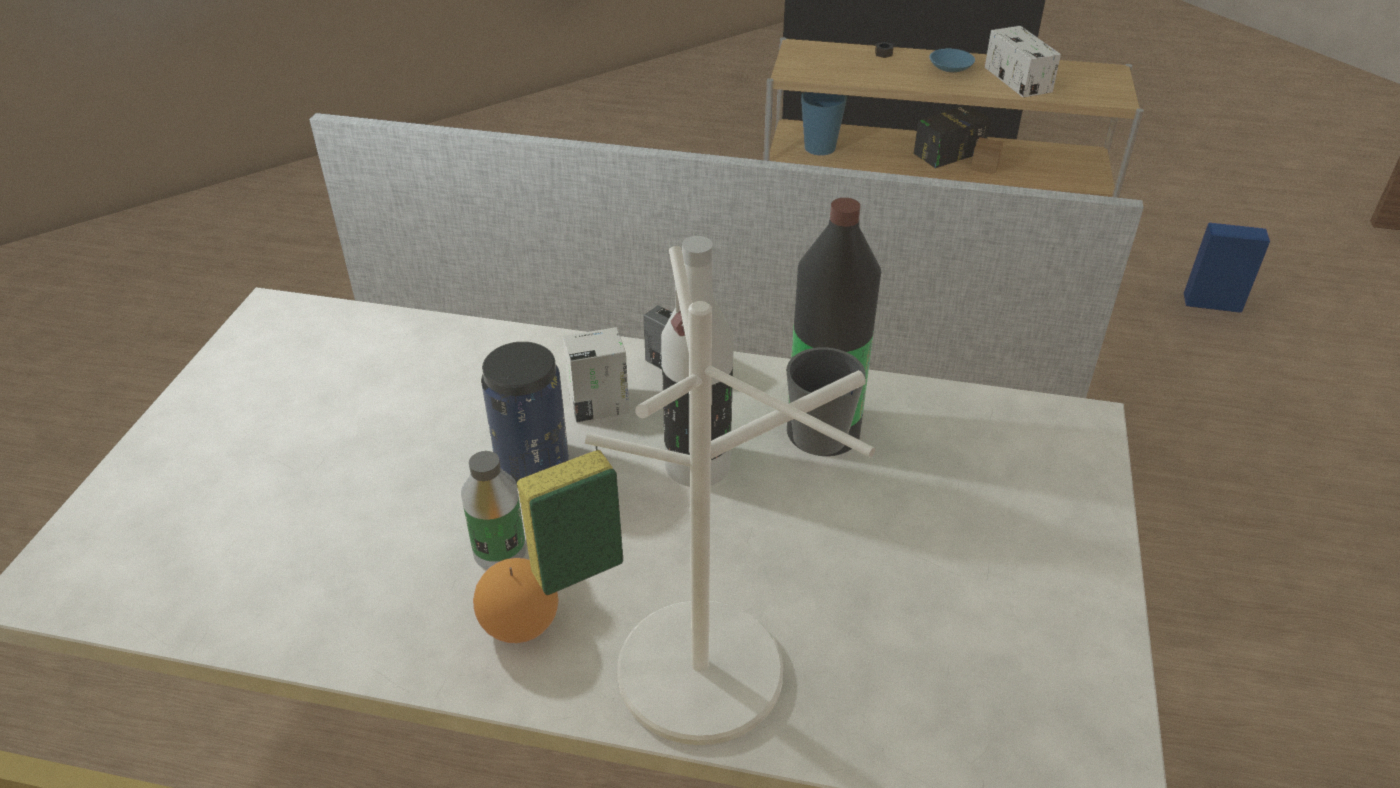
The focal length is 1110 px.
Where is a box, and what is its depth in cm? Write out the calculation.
Location: (596, 374)
Endpoints: (590, 332), (604, 417)
Size in the image = sqrt((604 - 590)^2 + (417 - 332)^2) = 86 px
Actual size: about 10.6 cm
Distance = focal length * actual size / size in the image = 1110 * 10.6 / 86 = 136.8 cm
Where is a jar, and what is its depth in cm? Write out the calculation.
Location: (524, 408)
Endpoints: (487, 417), (562, 404)
Size in the image = sqrt((562 - 487)^2 + (417 - 404)^2) = 76 px
Actual size: about 8.1 cm
Distance = focal length * actual size / size in the image = 1110 * 8.1 / 76 = 118.3 cm
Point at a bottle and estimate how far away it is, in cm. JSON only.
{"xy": [492, 511], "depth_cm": 110.2}
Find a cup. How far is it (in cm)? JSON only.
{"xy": [832, 412], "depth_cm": 93.2}
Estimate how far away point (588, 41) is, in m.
3.984
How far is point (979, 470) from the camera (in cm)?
127.3
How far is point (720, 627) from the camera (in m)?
1.088
